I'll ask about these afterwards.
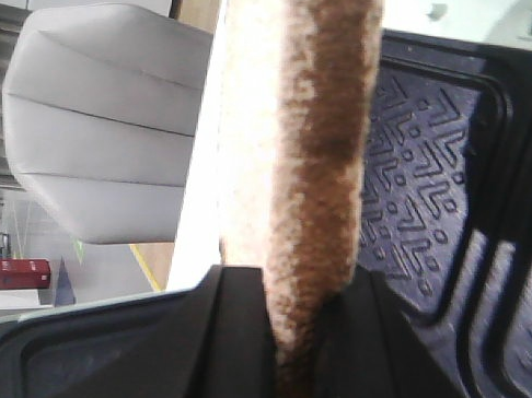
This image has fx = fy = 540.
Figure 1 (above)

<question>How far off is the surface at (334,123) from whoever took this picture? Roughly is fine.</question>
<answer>Roughly 9cm</answer>
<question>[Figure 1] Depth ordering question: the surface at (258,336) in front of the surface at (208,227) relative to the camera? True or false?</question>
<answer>True</answer>
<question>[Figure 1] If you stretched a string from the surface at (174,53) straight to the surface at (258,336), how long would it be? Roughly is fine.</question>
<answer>Roughly 105cm</answer>
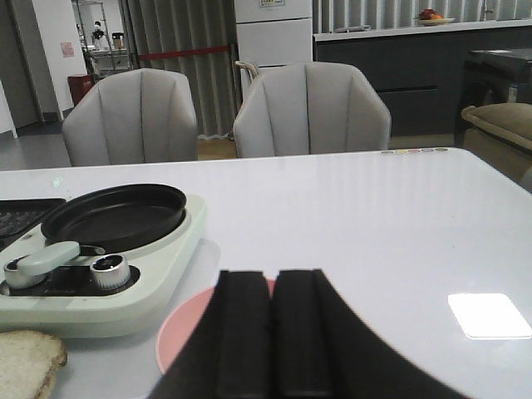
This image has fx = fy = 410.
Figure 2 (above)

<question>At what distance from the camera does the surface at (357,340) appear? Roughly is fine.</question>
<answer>Roughly 8cm</answer>
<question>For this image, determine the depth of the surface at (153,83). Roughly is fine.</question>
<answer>Roughly 150cm</answer>
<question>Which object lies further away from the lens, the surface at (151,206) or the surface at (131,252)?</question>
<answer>The surface at (151,206)</answer>
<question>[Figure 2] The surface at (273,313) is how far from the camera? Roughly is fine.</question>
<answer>Roughly 9cm</answer>
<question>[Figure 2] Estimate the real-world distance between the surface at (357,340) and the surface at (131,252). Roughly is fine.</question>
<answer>Roughly 40cm</answer>
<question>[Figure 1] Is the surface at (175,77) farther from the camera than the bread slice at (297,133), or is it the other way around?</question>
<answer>The surface at (175,77)</answer>
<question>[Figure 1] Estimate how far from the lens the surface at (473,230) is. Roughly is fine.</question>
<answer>Roughly 22cm</answer>
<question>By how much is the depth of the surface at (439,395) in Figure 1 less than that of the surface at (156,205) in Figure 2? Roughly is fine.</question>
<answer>49cm</answer>
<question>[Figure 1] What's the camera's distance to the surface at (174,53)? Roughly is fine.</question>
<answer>Roughly 108cm</answer>
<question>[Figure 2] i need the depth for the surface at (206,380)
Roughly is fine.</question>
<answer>Roughly 7cm</answer>
